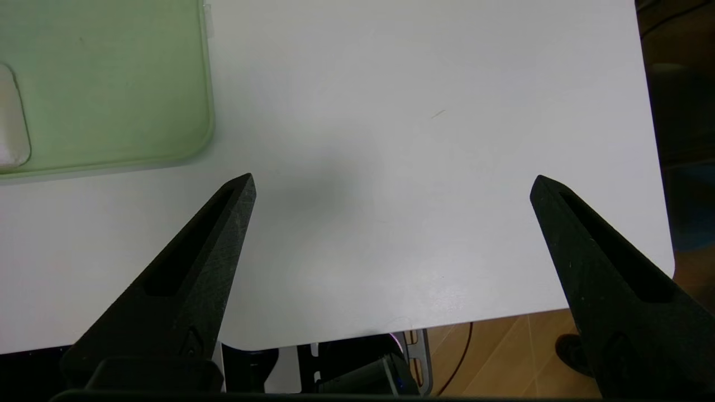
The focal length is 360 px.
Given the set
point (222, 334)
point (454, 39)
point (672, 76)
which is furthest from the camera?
point (672, 76)

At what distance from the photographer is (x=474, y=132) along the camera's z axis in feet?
1.08

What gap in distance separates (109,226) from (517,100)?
38.0 centimetres

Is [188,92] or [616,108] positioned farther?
[616,108]

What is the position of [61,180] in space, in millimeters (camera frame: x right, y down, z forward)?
(-256, -20, 307)

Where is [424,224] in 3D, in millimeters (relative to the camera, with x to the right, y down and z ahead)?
(57, 19, 324)

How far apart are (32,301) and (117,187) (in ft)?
0.38

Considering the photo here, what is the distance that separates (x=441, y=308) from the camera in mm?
321

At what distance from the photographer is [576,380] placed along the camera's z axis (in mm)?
1253

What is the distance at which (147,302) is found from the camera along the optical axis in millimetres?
76

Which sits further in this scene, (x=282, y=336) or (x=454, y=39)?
(x=454, y=39)

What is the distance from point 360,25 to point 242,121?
0.454 ft

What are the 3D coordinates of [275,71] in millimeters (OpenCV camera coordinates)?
(-76, -118, 323)

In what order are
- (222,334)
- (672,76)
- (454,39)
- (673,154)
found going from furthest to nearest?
(672,76)
(673,154)
(454,39)
(222,334)

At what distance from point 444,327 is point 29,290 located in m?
1.12

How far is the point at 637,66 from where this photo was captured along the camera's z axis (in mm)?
344

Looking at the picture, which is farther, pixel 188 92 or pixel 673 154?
pixel 673 154

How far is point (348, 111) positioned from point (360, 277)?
148mm

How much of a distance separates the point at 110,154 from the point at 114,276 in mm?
105

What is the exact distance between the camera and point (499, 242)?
0.33 m

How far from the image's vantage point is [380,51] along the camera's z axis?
1.083 feet

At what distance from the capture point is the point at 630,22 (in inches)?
13.64

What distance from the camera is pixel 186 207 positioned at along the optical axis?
1.025ft
